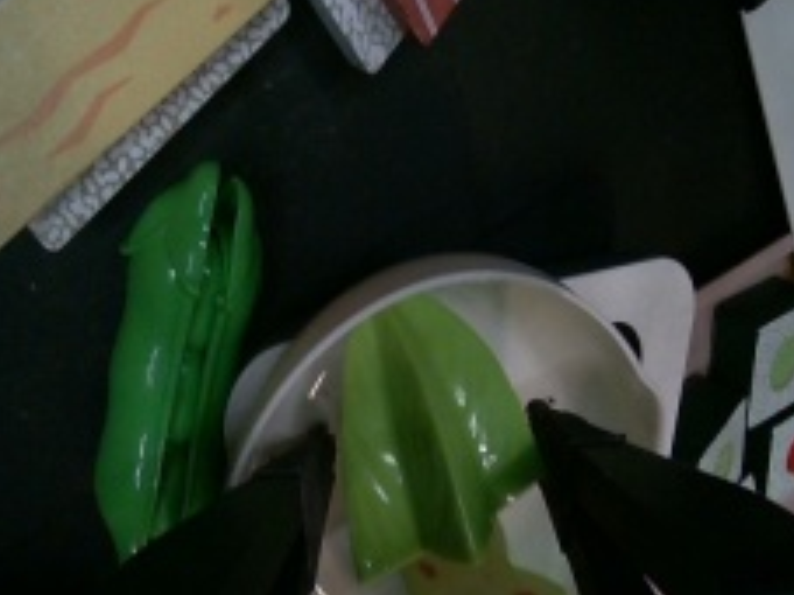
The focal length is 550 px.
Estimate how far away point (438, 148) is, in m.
0.167
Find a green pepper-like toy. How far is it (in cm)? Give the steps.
Pixel: (194, 271)
Edges: (114, 353), (232, 368)
Size in pixels = √((232 − 114)² + (368 − 353)²) = 119 px
True size ≈ 2.9 cm
Depth = focal length × true size / size in pixels = 550 × 2.9 / 119 = 13.4 cm
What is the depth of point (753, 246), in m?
0.223
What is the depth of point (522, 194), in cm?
18.2
